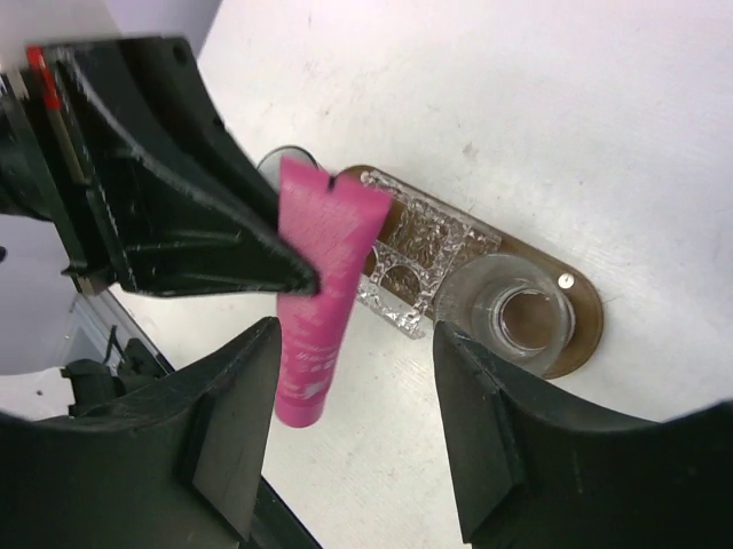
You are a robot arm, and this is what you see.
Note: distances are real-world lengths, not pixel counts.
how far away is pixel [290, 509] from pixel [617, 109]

52.5 centimeters

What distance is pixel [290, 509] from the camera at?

51.4 centimeters

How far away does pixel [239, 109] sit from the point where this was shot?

62.2 centimeters

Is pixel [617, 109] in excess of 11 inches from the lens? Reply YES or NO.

YES

